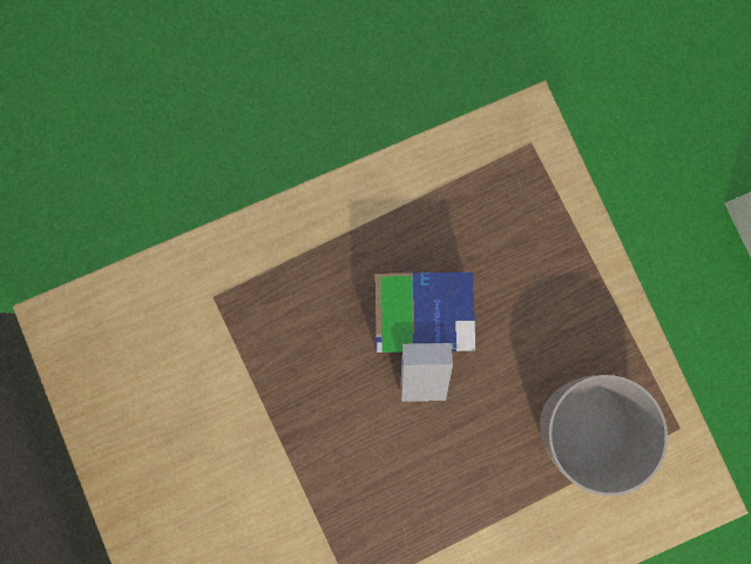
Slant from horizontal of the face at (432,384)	63 degrees
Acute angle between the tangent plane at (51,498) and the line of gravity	0 degrees
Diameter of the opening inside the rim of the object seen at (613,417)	129 mm
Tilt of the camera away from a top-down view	5 degrees
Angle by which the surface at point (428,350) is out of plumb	63 degrees
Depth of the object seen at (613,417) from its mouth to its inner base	93 mm
